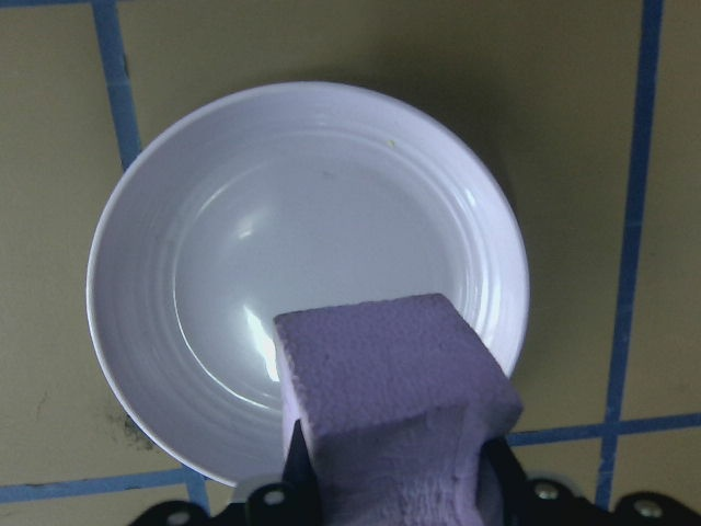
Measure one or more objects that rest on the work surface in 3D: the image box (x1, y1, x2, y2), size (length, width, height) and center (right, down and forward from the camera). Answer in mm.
1. white plate: [87, 82, 528, 485], [194, 165, 25], [-24, 6, 239] mm

